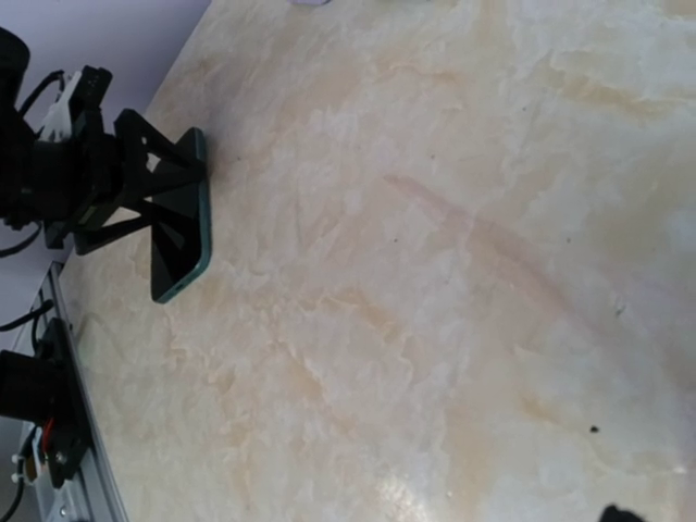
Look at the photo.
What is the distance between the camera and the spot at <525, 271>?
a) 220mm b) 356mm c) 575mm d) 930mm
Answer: a
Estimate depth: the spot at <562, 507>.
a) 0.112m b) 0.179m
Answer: b
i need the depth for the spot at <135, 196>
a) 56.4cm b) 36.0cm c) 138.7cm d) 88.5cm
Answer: b
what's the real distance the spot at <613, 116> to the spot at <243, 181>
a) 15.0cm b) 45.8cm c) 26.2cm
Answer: c
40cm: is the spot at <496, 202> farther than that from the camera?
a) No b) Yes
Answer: a
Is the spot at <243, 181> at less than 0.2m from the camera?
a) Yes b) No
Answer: b
